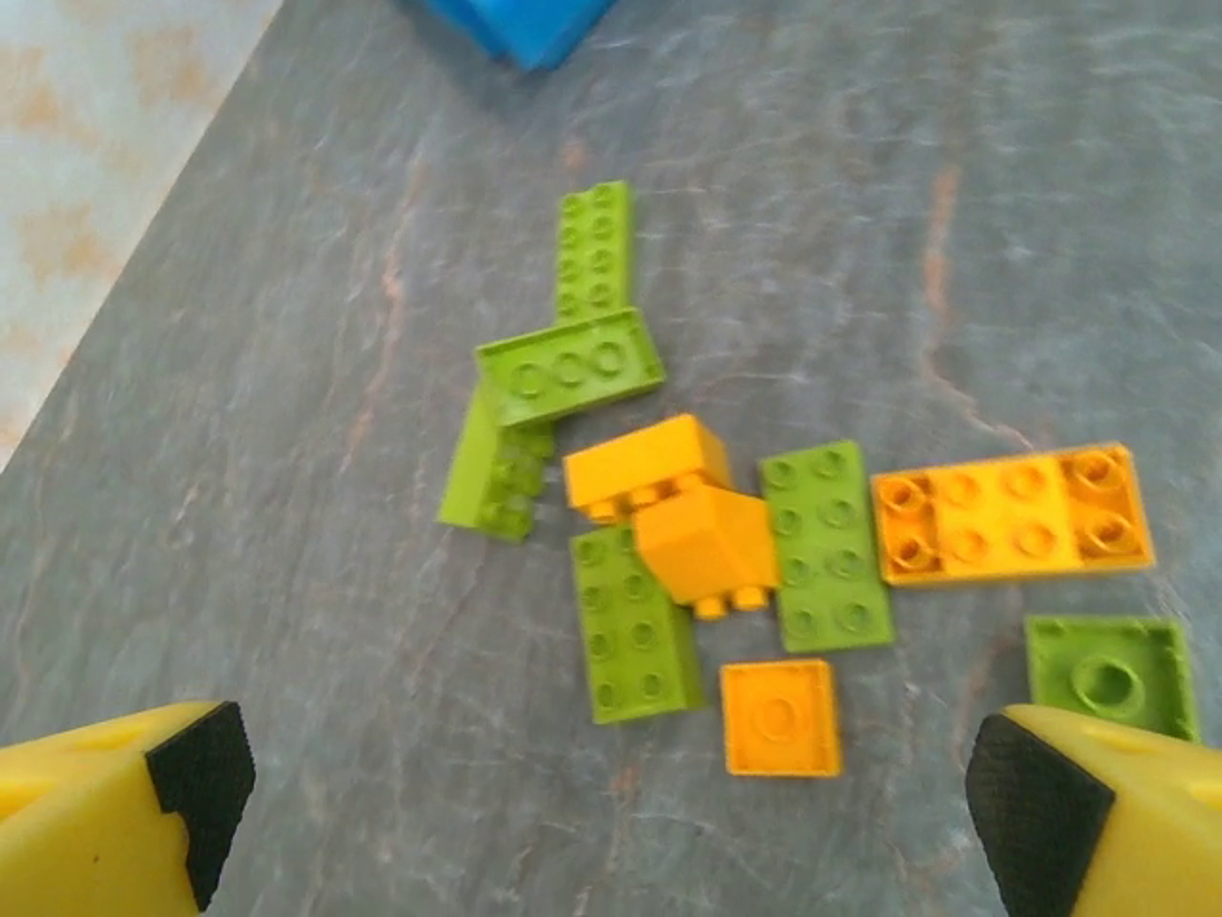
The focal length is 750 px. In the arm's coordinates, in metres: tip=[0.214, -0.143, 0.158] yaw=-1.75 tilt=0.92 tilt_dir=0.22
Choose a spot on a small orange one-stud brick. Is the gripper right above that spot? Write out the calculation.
Small orange one-stud brick: pixel (778, 705)
Spot straight below the gripper: (858, 745)
Offset right in the picture ≈ -0.020 m
Offset up in the picture ≈ 0.011 m
Picture right, in the arm's axes = (cos(yaw), sin(yaw)) = (cos(-1.75), sin(-1.75)) = (-0.178, -0.984)
Picture up, in the arm's axes = (-sin(yaw), cos(yaw)) = (0.984, -0.178)
Move = offset right × picture right + offset up × picture up = -0.020 × (-0.178, -0.984) + 0.011 × (0.984, -0.178) = (0.014, 0.018) m
New position = tip + move = (0.214, -0.143) + (0.014, 0.018) = (0.228, -0.125) m
Distance to move = √(0.014² + 0.018²) = 0.023 m
Lined up (within 0.02 m)? 0.023 ≥ 0.02, so no
